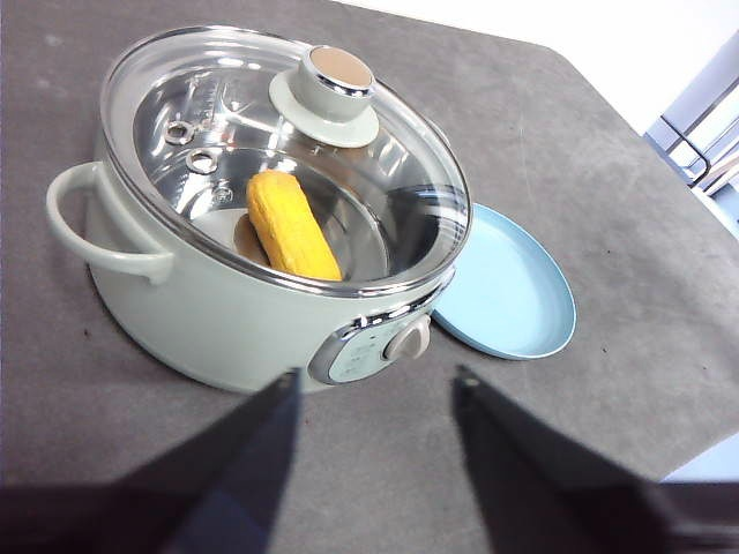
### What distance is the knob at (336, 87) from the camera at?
29.1cm

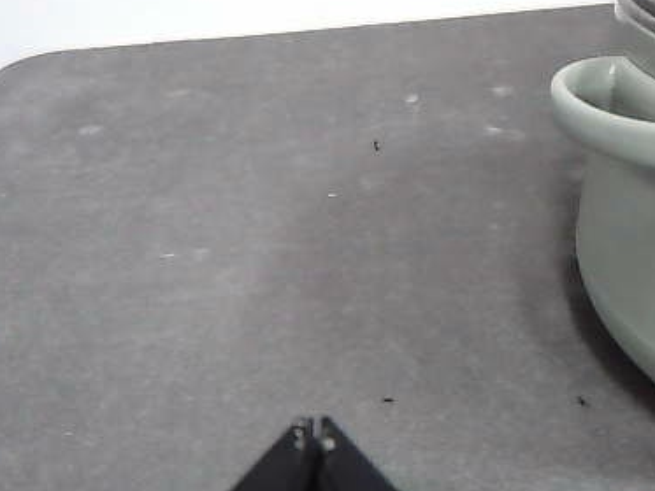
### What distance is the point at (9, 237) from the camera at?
45.2cm

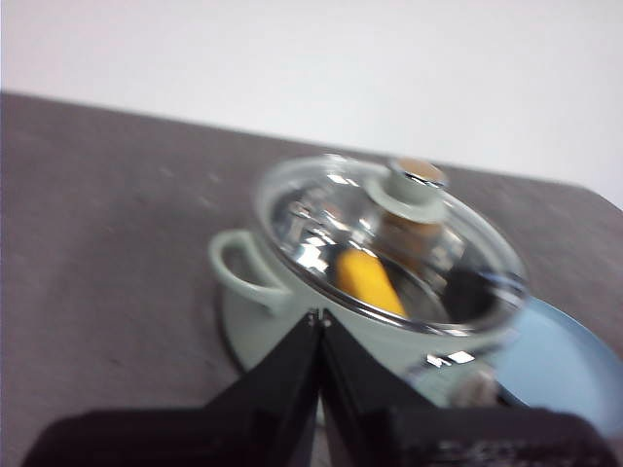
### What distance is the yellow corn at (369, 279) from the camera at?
39.4cm

